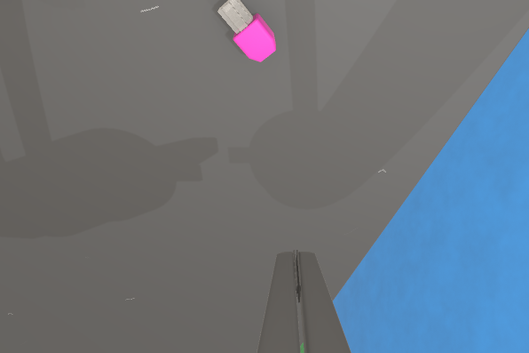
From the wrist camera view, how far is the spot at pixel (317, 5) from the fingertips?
Around 5.3 inches.
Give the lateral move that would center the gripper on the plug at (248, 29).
Left by 0.8 inches.
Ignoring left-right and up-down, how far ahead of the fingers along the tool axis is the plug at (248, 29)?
Around 3.9 inches.
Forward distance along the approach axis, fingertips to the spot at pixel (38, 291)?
Around 4.7 inches.
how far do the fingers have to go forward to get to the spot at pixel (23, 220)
Around 4.7 inches.
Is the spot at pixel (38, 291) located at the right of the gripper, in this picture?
No.
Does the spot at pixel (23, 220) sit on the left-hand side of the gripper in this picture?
Yes.
